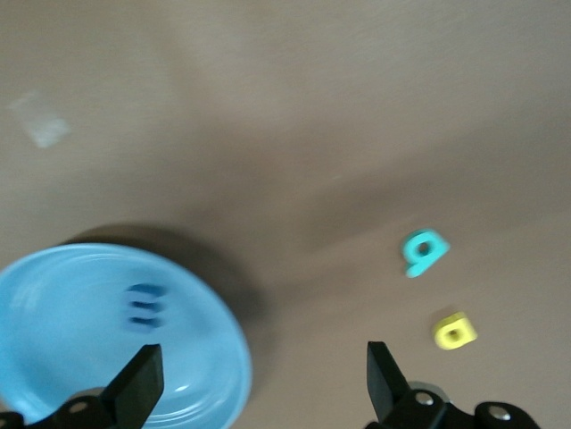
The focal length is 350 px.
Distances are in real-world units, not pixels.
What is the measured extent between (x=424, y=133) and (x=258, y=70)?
10.7 centimetres

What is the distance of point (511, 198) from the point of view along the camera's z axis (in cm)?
22.5

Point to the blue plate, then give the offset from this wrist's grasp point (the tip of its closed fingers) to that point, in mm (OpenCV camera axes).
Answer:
(62, 358), offset (-172, 51, 113)

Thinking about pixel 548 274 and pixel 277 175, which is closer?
pixel 277 175

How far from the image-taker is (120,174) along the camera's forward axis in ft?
0.742

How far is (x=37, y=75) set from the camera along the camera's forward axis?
0.205m

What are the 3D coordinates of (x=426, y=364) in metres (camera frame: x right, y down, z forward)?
(0.111, 0.117, 0.276)

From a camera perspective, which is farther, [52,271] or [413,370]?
[413,370]

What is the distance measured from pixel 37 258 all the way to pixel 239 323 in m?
0.145

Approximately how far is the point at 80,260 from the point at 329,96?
20.1 centimetres

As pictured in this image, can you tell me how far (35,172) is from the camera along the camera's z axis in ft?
0.745

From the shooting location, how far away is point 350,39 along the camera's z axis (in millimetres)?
194

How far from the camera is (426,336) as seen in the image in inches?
10.49

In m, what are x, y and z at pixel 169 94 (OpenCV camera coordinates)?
(-0.072, -0.075, 0.207)

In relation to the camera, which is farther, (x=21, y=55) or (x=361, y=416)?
(x=361, y=416)

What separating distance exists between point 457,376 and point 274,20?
0.294 metres

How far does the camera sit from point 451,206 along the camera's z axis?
0.228m

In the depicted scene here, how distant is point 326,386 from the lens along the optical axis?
0.287m
